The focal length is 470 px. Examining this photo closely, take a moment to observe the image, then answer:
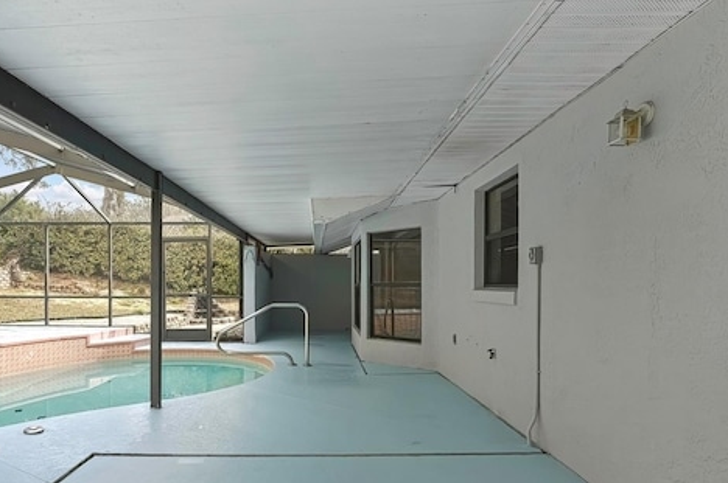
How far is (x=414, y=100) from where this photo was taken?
2.78 metres

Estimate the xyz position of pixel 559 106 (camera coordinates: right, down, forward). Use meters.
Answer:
(1.16, -0.81, 3.00)

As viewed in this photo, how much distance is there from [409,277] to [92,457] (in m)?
4.57

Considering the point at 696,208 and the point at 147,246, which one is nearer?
the point at 696,208

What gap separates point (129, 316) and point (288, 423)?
8.43 meters

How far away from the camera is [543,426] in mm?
3164

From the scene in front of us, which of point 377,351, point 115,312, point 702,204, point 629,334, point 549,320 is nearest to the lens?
point 702,204

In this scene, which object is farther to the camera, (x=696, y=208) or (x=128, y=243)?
(x=128, y=243)

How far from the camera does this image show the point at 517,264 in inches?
154

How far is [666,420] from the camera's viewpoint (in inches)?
81.8

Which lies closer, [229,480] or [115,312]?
[229,480]

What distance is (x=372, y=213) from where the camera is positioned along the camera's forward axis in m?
6.95

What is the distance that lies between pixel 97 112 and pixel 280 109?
1.12 metres

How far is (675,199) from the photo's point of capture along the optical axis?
2098 millimetres

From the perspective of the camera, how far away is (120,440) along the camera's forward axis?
10.1 feet

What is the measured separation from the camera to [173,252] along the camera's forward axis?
9.97 m

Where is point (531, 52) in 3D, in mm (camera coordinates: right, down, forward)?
(734, -843, 2230)

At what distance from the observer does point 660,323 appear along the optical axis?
2.15 metres

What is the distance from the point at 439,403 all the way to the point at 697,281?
2877 millimetres

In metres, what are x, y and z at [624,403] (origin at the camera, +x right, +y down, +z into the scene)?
(1.25, 0.79, 2.36)

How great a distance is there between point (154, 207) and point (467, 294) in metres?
3.17

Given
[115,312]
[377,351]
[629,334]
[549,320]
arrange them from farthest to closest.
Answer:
[115,312] > [377,351] > [549,320] > [629,334]

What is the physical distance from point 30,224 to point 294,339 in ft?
22.5
